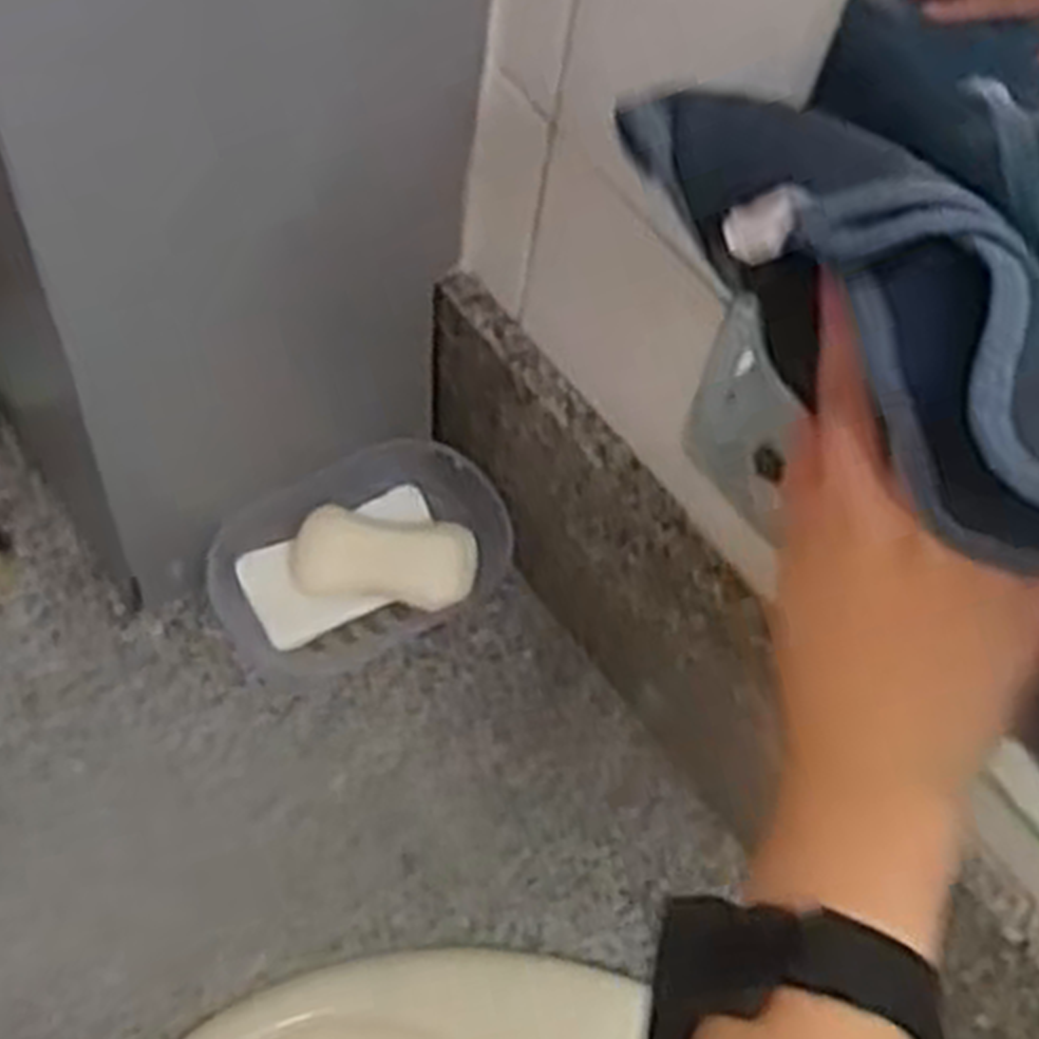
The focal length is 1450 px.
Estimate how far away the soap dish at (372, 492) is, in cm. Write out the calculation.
Endpoints: (221, 629), (495, 489)
True size ≈ 15.8 cm
Size in the image = √((495 − 221)² + (629 − 489)²) = 308 px
Depth = focal length × true size ÷ size in the image = 1450 × 15.8 ÷ 308 = 74.4 cm
